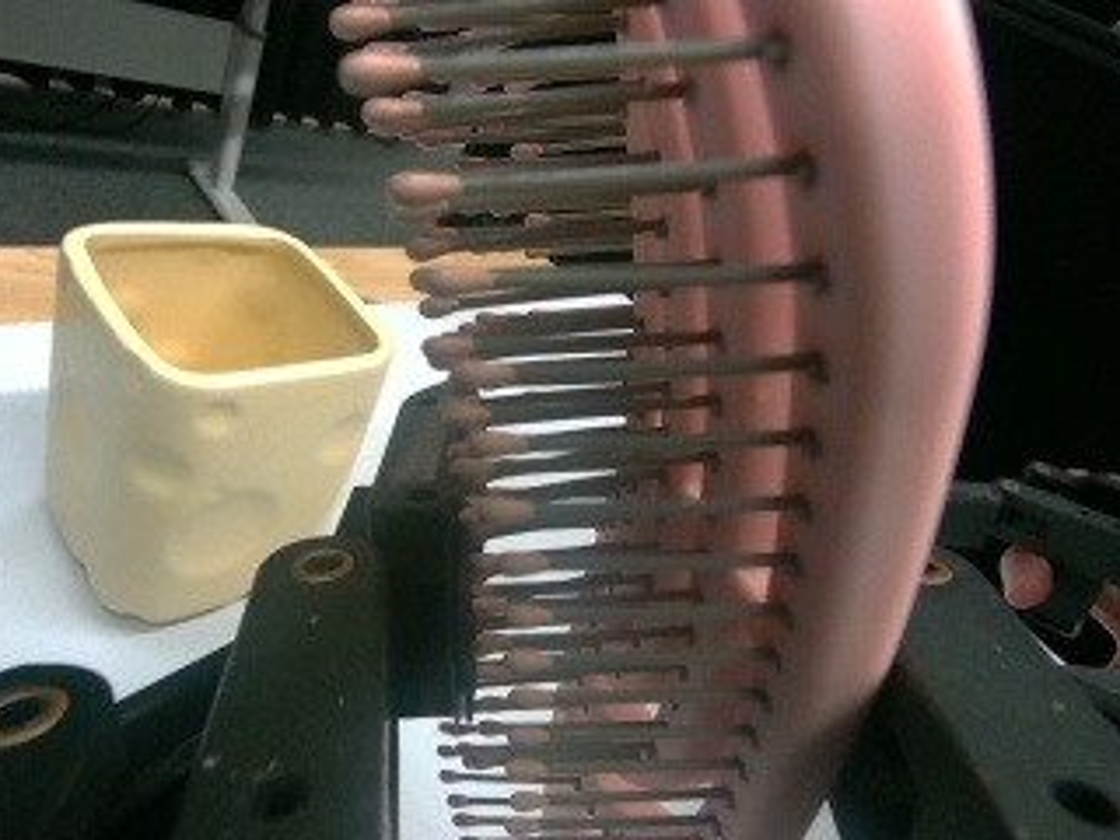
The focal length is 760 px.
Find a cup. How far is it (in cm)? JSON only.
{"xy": [218, 341], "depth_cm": 28.3}
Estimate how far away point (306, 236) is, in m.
1.792
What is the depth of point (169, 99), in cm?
205.5
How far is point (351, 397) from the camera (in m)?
0.235
